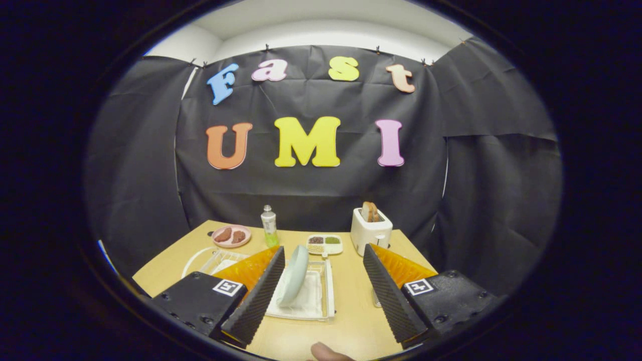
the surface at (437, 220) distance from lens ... 881 mm
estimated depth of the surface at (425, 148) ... 834 mm
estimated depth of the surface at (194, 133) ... 703 mm
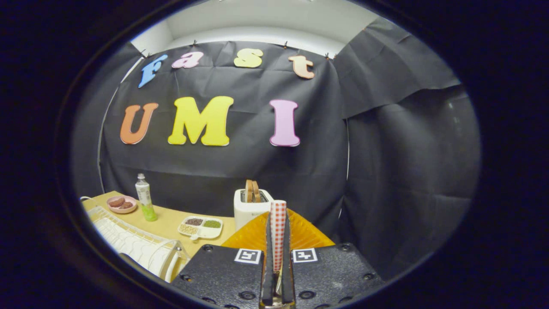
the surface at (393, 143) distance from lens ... 449 mm
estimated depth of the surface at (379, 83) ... 463 mm
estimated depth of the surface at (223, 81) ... 640 mm
